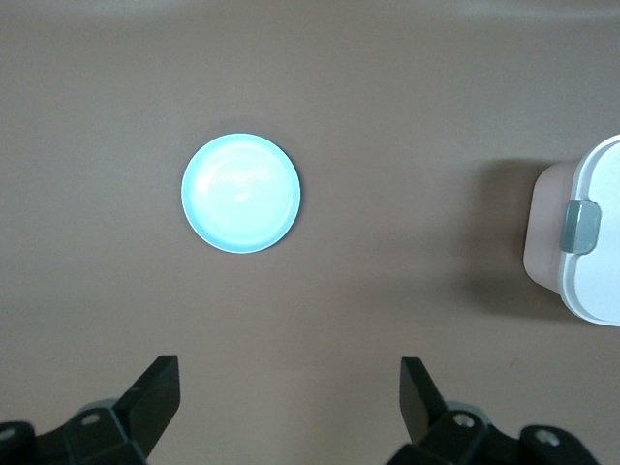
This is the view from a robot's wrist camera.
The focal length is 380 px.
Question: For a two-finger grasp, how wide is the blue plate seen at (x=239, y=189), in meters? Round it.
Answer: Approximately 0.19 meters.

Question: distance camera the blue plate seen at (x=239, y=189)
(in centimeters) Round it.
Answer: Somewhere near 60 centimeters.

